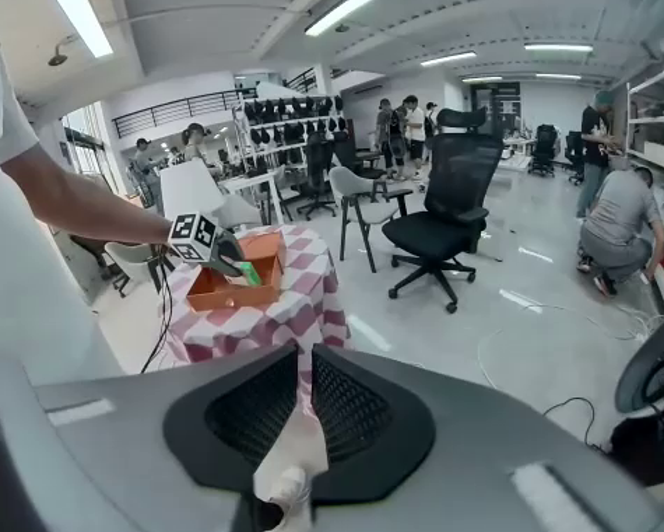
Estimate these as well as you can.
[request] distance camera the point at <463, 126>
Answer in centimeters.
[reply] 105.6
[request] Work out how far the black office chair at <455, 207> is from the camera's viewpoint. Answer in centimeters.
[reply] 130.6
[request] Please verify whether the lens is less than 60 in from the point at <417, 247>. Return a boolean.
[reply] true
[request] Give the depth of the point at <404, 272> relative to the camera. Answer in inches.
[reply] 66.4
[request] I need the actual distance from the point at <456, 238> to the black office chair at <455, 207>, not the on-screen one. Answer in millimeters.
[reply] 310
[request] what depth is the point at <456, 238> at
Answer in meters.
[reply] 1.137
